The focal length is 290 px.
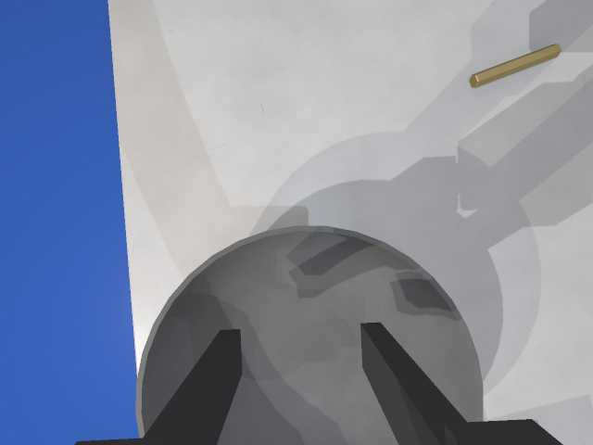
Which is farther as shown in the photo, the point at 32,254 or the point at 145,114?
the point at 32,254

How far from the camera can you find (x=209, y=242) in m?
0.21

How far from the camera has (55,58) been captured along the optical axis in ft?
3.37

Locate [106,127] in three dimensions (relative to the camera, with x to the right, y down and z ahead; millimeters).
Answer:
(-660, -329, 1022)

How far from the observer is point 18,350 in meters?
1.00

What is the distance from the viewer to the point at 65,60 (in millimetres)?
1026

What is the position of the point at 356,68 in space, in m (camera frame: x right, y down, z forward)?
(0.044, -0.113, 0.216)

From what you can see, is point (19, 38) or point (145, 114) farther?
point (19, 38)

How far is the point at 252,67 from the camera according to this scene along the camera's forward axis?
216mm

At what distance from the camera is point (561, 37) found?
0.714 ft

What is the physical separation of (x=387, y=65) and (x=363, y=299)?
17.0 centimetres

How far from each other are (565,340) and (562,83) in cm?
18.7

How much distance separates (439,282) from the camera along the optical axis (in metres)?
0.21

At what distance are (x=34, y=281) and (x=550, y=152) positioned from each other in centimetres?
136.6

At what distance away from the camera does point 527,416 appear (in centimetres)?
21.2

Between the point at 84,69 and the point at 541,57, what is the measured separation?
50.84 inches

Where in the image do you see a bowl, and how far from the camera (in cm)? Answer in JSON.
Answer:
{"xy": [308, 336], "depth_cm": 20.8}
